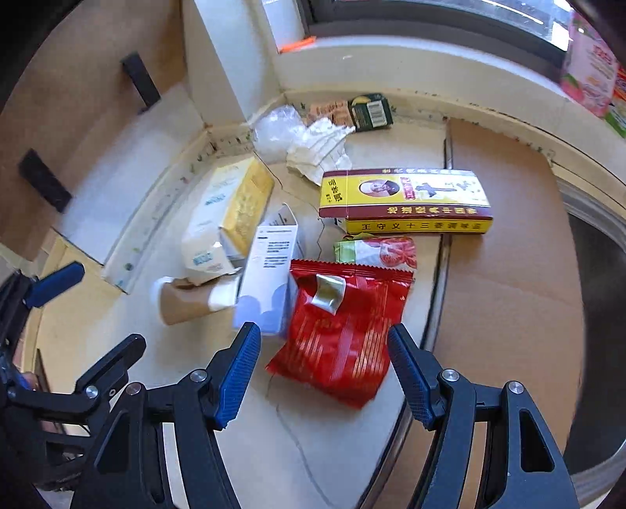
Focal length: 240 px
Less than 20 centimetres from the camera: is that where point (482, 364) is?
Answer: yes
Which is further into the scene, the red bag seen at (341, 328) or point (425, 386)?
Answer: the red bag seen at (341, 328)
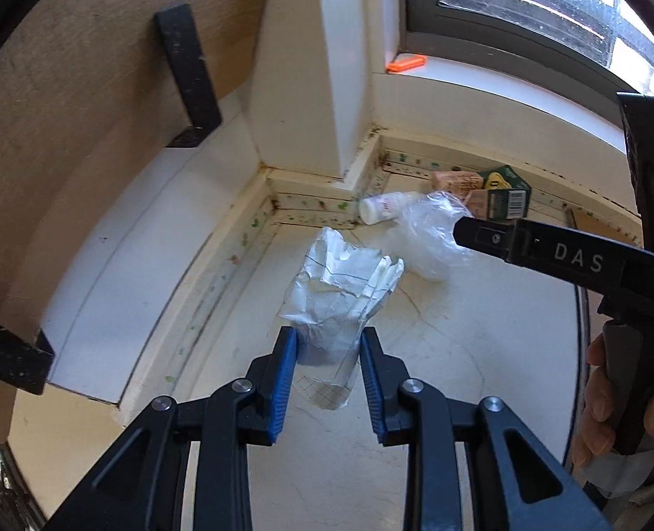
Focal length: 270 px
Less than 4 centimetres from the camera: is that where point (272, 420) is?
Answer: no
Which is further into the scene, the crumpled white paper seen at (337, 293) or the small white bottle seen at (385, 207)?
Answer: the small white bottle
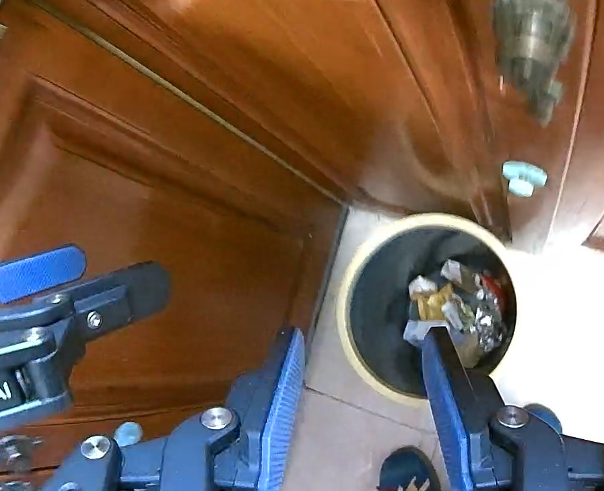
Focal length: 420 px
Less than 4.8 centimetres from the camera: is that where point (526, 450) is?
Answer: no
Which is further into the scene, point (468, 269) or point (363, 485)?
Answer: point (363, 485)
